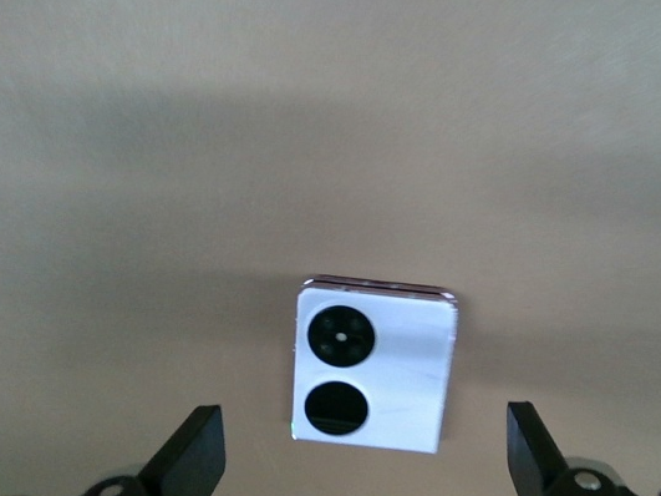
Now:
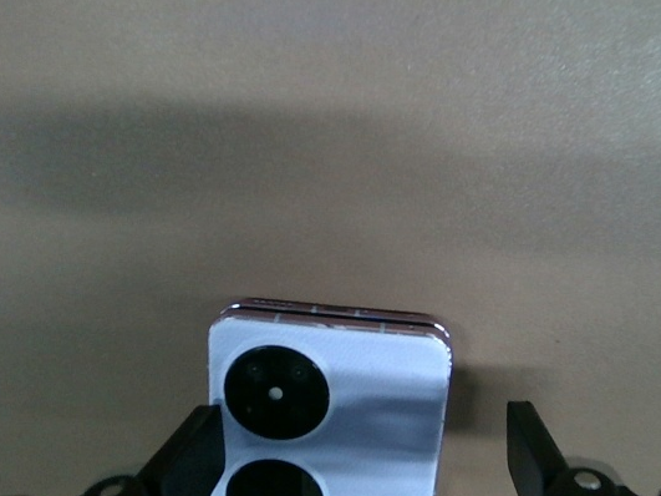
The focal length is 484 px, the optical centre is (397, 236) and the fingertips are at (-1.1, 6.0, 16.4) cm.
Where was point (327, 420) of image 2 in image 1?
[374, 355]
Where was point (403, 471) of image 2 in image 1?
[424, 391]
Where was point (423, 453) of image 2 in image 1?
[438, 379]
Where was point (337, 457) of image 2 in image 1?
[380, 380]
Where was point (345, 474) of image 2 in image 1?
[384, 391]
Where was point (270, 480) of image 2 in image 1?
[334, 394]
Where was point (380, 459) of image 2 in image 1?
[408, 382]
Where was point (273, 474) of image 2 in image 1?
[336, 390]
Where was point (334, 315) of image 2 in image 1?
[379, 287]
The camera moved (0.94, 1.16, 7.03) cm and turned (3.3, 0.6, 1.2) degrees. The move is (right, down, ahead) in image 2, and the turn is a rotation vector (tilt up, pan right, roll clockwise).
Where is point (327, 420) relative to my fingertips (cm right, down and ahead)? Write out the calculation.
In image 1: (374, 355)
Lens distortion: small
With the camera's turn undone = (374, 355) rotated by (-3.3, -0.6, -1.2) degrees = (371, 386)
Disparity in x = 371 - 327 = 44 px
Pixels from centre = 371 - 397 = -26 px
Depth = (focal length * move right - pixels from centre * move ahead) / disparity = (484 * 0.94 - (-26) * 7.03) / 44 = (454.96 - (-182.78)) / 44 = 637.74 / 44 = 14.5 cm
Right of the camera = (x - centre x) * depth / focal length = (327 - 397) * 14.5 / 484 = -2.1 cm
Down from the camera = (y - centre y) * depth / focal length = (420 - 236) * 14.5 / 484 = 5.5 cm
Offset = (right, down, depth) - fingertips = (-2.1, 5.5, 14.5) - (-1.1, 6.0, 16.4) = (-1.0, -0.5, -1.9) cm
Between the fingers? yes
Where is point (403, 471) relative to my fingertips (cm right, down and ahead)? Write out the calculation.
In image 1: (424, 391)
Lens distortion: small
With the camera's turn undone = (424, 391) rotated by (-3.3, -0.6, -1.2) degrees = (423, 422)
Disparity in y = 422 - 471 = -49 px
Pixels from centre = 422 - 236 = 186 px
Depth = (focal length * move down - pixels from centre * move ahead) / disparity = (484 * 1.16 - 186 * 7.03) / (-49) = (561.44 - 1307.58) / (-49) = -746.14 / (-49) = 15.2 cm
Right of the camera = (x - centre x) * depth / focal length = (403 - 397) * 15.2 / 484 = 0.2 cm
Down from the camera = (y - centre y) * depth / focal length = (471 - 236) * 15.2 / 484 = 7.4 cm
Offset = (right, down, depth) - fingertips = (0.2, 7.4, 15.2) - (-1.1, 6.0, 16.4) = (1.3, 1.4, -1.2) cm
Between the fingers? maybe
